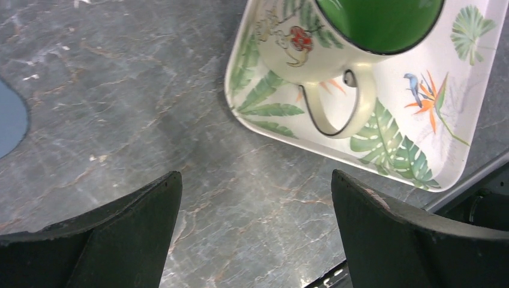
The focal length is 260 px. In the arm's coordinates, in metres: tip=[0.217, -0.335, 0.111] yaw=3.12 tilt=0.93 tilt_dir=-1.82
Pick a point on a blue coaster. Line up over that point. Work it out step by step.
Blue coaster: at (13, 107)
Going straight down, the gripper lands at: (225, 165)
Offset right in the image: about -0.161 m
Offset up in the image: about 0.048 m
Image right, in the arm's axes = (cos(yaw), sin(yaw)) = (cos(3.12), sin(3.12)) = (-1.000, 0.022)
Image up, in the arm's axes = (-sin(yaw), cos(yaw)) = (-0.022, -1.000)
Move = offset right * image right + offset up * image up = -0.161 * (-1.000, 0.022) + 0.048 * (-0.022, -1.000) = (0.160, -0.052) m
New position = tip + move = (0.217, -0.335) + (0.160, -0.052) = (0.377, -0.387) m
Distance to move = sqrt(0.160^2 + (-0.052)^2) = 0.168 m
Lined up before moving (within 0.02 m)? 0.168 >= 0.02, so no
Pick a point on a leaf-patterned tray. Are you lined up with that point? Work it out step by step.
Leaf-patterned tray: at (410, 145)
Going straight down, the gripper lands at: (225, 165)
Offset right in the image: about 0.219 m
Offset up in the image: about 0.019 m
Image right, in the arm's axes = (cos(yaw), sin(yaw)) = (cos(3.12), sin(3.12)) = (-1.000, 0.022)
Image up, in the arm's axes = (-sin(yaw), cos(yaw)) = (-0.022, -1.000)
Move = offset right * image right + offset up * image up = 0.219 * (-1.000, 0.022) + 0.019 * (-0.022, -1.000) = (-0.219, -0.014) m
New position = tip + move = (0.217, -0.335) + (-0.219, -0.014) = (-0.002, -0.349) m
Distance to move = sqrt((-0.219)^2 + (-0.014)^2) = 0.219 m
Lined up (within 0.02 m)? 0.219 >= 0.02, so no
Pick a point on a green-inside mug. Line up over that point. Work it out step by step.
Green-inside mug: at (324, 38)
Going straight down, the gripper lands at: (225, 165)
Offset right in the image: about 0.041 m
Offset up in the image: about 0.083 m
Image right, in the arm's axes = (cos(yaw), sin(yaw)) = (cos(3.12), sin(3.12)) = (-1.000, 0.022)
Image up, in the arm's axes = (-sin(yaw), cos(yaw)) = (-0.022, -1.000)
Move = offset right * image right + offset up * image up = 0.041 * (-1.000, 0.022) + 0.083 * (-0.022, -1.000) = (-0.043, -0.082) m
New position = tip + move = (0.217, -0.335) + (-0.043, -0.082) = (0.174, -0.417) m
Distance to move = sqrt((-0.043)^2 + (-0.082)^2) = 0.093 m
Lined up before moving (within 0.02 m)? 0.093 >= 0.02, so no
